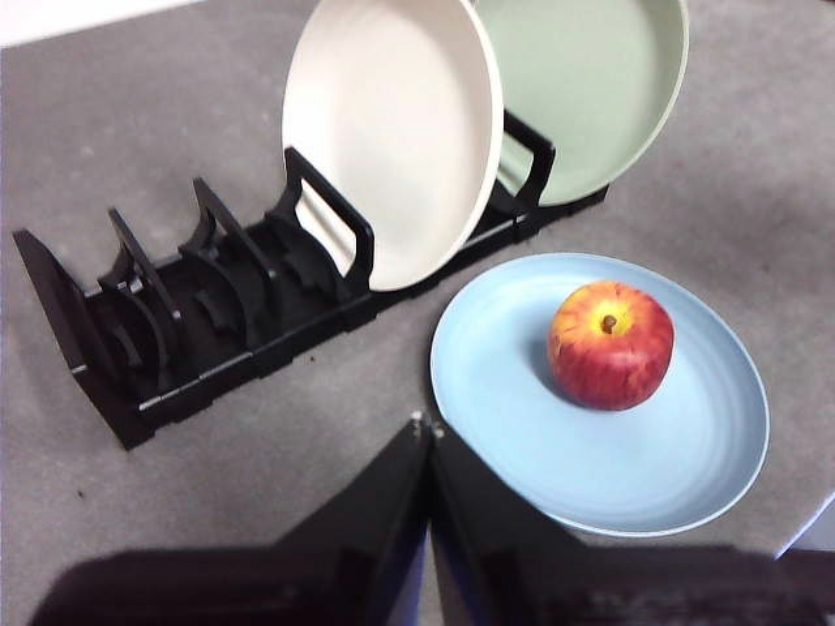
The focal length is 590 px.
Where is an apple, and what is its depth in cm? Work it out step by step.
Pixel: (609, 333)
Opposite edges: (585, 405), (632, 287)
Size in the image = √((632 − 585)² + (405 − 287)²) = 127 px
Actual size ≈ 7.6 cm
Depth = focal length × actual size ÷ size in the image = 590 × 7.6 ÷ 127 = 35.3 cm
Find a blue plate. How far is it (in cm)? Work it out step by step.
Pixel: (656, 468)
Opposite edges: (469, 284), (738, 499)
Size in the image = √((738 − 469)² + (499 − 284)²) = 344 px
Actual size ≈ 20.1 cm
Depth = focal length × actual size ÷ size in the image = 590 × 20.1 ÷ 344 = 34.5 cm
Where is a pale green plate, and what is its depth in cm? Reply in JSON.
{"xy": [592, 68], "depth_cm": 44.6}
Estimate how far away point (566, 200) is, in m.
0.448
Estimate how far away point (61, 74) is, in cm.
58.7
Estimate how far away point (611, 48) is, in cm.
43.8
